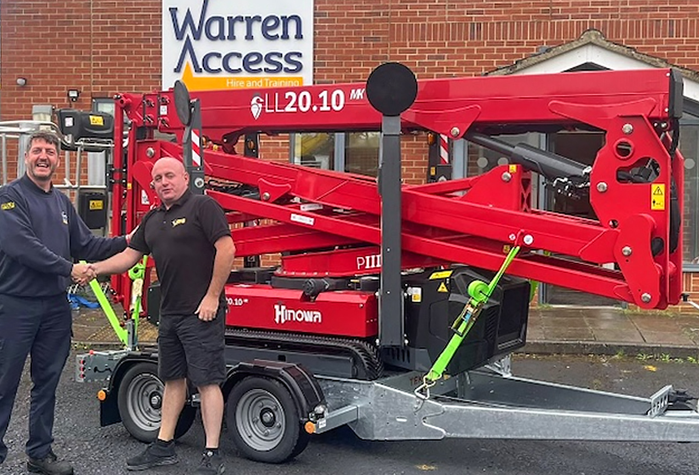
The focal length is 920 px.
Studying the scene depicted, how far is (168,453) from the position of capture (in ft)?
18.1

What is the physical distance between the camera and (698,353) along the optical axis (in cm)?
900

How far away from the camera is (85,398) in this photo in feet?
23.4

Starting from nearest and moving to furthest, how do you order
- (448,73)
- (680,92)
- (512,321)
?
(680,92) → (512,321) → (448,73)

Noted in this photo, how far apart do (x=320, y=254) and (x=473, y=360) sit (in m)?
1.28

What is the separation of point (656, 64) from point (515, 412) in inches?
257

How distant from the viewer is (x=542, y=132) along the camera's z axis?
20.0ft

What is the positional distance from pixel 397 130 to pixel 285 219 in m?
1.10

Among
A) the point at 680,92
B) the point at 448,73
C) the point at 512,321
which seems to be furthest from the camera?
the point at 448,73

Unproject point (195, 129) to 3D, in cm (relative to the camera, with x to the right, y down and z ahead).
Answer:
(-101, -71, 606)

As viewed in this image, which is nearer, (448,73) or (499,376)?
(499,376)

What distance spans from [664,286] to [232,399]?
2.66m

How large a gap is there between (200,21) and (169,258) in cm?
731

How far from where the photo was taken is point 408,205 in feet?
19.2

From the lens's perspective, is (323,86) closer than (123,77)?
Yes

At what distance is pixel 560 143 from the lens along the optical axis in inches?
446

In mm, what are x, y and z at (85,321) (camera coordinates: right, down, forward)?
(-2987, 948, 10411)

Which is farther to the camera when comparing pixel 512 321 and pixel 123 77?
pixel 123 77

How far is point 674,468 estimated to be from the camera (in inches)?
220

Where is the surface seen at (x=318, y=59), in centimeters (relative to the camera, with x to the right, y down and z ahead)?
(-40, -229, 1188)

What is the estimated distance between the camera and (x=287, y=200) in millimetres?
6417

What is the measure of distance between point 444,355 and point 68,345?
2.21 meters

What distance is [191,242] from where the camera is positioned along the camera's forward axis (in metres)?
5.28
